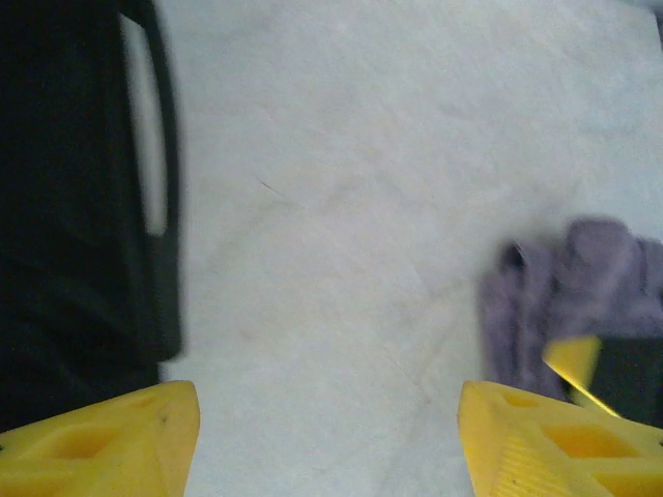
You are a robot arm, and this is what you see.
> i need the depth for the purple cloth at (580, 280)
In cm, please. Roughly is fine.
34cm.
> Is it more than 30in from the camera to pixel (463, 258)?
No.
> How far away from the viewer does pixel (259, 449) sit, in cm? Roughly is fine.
25cm.
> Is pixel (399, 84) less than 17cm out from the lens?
No.
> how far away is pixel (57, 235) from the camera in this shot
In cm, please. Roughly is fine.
18cm.
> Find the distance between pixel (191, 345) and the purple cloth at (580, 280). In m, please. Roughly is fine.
0.32m.
